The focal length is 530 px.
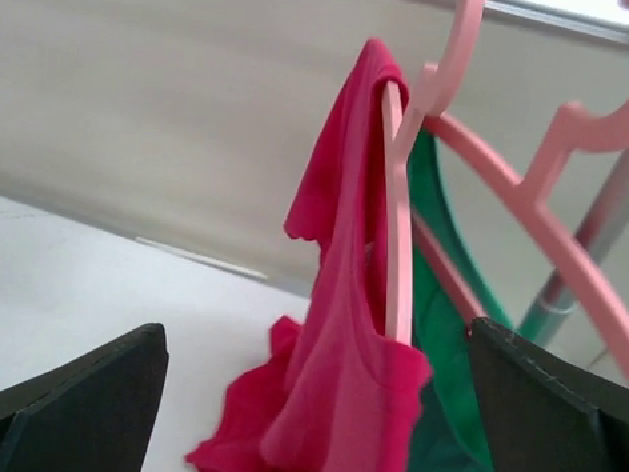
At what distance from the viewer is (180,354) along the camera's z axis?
0.75 m

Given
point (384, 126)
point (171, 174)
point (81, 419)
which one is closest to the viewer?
point (81, 419)

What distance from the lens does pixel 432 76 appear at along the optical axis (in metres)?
0.22

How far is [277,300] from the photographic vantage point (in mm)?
848

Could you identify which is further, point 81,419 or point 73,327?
point 73,327

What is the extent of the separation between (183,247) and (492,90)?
1.851 ft

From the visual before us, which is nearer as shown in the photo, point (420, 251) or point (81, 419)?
point (81, 419)

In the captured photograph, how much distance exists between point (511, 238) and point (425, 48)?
0.28 metres

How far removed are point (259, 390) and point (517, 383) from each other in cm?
62.0

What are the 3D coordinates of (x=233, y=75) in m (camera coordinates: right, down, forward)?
(-0.102, -0.203, 0.682)

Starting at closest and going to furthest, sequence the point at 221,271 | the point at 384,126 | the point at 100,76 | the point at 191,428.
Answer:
the point at 384,126, the point at 191,428, the point at 100,76, the point at 221,271

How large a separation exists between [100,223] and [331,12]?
1.831 feet

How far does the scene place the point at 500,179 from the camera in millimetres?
277

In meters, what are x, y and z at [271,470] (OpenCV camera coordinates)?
(-0.049, 0.265, 0.584)

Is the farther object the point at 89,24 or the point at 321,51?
the point at 89,24

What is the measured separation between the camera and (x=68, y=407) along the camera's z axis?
3.78 inches

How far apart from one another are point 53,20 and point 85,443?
0.76 metres

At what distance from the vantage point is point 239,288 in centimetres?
85.8

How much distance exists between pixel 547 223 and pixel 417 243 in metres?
0.13

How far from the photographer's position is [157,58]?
70.3 cm

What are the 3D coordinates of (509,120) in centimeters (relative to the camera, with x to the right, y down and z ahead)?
(22.4, -13.2, 60.0)

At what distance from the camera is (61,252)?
2.844ft

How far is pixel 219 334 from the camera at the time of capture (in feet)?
2.58
